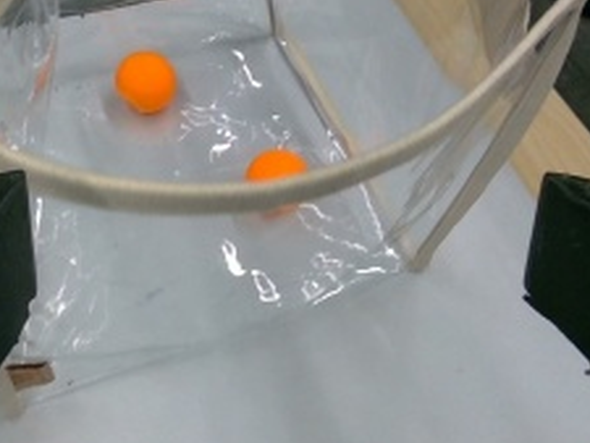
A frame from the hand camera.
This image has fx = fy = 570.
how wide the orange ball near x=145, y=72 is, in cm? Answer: The orange ball near x=145, y=72: about 4.2 cm.
